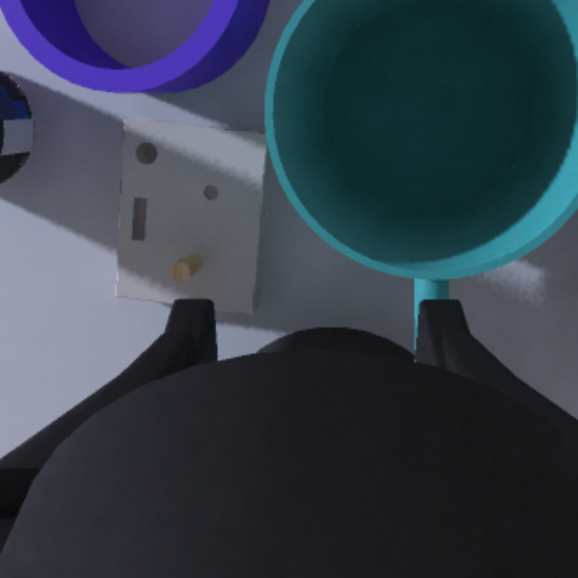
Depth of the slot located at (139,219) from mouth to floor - 6 mm
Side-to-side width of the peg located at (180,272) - 8 mm
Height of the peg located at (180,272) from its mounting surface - 17 mm
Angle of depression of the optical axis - 73 degrees
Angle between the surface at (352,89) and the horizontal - 0 degrees
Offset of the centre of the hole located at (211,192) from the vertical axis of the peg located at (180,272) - 30 mm
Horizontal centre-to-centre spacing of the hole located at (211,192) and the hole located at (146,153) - 30 mm
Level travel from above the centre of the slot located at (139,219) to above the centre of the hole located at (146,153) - 27 mm
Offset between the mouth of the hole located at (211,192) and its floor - 3 mm
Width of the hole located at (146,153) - 9 mm
